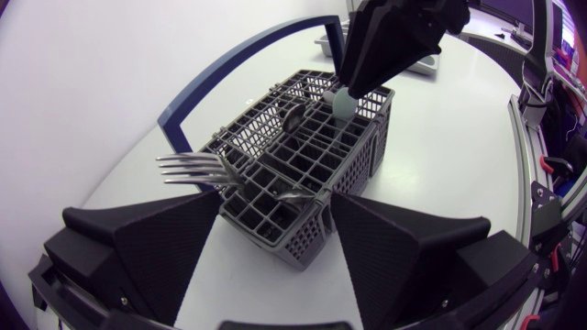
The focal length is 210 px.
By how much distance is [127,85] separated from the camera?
1.529 ft

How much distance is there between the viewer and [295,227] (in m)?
0.142

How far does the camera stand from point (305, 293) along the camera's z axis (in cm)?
19.8

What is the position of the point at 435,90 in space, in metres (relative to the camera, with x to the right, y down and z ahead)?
(0.345, -0.137, 0.373)

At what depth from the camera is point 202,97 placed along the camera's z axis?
123mm

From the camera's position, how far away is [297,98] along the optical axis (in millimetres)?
252

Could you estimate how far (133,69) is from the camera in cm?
46.2

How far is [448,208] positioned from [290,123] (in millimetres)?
244

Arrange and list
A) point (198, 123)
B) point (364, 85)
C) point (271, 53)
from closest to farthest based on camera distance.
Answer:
point (364, 85) → point (198, 123) → point (271, 53)

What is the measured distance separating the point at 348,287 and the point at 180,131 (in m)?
0.229

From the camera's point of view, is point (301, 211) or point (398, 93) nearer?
point (301, 211)

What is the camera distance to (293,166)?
18.8cm

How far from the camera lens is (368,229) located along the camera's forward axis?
0.066 m

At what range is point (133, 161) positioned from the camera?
474 millimetres

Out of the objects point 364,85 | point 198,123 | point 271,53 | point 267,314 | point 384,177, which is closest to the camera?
point 364,85

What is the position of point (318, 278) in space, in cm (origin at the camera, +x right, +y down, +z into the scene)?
(4.0, 15.0, 20.8)

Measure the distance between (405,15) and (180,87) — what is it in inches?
26.68

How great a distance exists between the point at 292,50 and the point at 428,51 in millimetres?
652

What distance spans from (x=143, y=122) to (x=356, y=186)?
63.1cm

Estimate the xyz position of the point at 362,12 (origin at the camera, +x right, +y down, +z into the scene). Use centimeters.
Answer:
(7.3, -12.9, 15.5)

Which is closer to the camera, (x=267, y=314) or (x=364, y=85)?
(x=364, y=85)

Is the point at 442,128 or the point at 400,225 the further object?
the point at 442,128

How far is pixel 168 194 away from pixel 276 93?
0.285 metres
